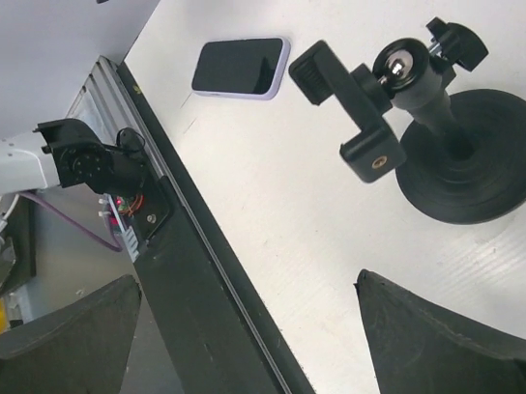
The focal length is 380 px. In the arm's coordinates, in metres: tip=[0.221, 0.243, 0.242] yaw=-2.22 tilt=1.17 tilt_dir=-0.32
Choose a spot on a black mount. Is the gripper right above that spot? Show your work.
Black mount: at (470, 158)
Where the gripper would land: (411, 291)
Offset right in the image ≈ 0.058 m
Offset up in the image ≈ 0.102 m
Image right, in the arm's axes = (cos(yaw), sin(yaw)) = (cos(-2.22), sin(-2.22)) = (-0.605, -0.797)
Image up, in the arm's axes = (-sin(yaw), cos(yaw)) = (0.797, -0.605)
Move = offset right × image right + offset up × image up = 0.058 × (-0.605, -0.797) + 0.102 × (0.797, -0.605) = (0.046, -0.108) m
Goal = tip + move = (0.221, 0.243) + (0.046, -0.108) = (0.267, 0.135) m
Length of the move = √(0.046² + (-0.108)²) = 0.117 m
Lined up (within 0.02 m)? 0.117 ≥ 0.02, so no
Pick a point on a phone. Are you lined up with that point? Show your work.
Phone: at (245, 68)
Where the gripper would land: (411, 291)
Offset right in the image ≈ -0.174 m
Offset up in the image ≈ 0.281 m
Image right, in the arm's axes = (cos(yaw), sin(yaw)) = (cos(-2.22), sin(-2.22)) = (-0.605, -0.797)
Image up, in the arm's axes = (-sin(yaw), cos(yaw)) = (0.797, -0.605)
Move = offset right × image right + offset up × image up = -0.174 × (-0.605, -0.797) + 0.281 × (0.797, -0.605) = (0.329, -0.031) m
Goal = tip + move = (0.221, 0.243) + (0.329, -0.031) = (0.550, 0.212) m
Length of the move = √(0.329² + (-0.031)²) = 0.330 m
Lined up (within 0.02 m)? 0.330 ≥ 0.02, so no
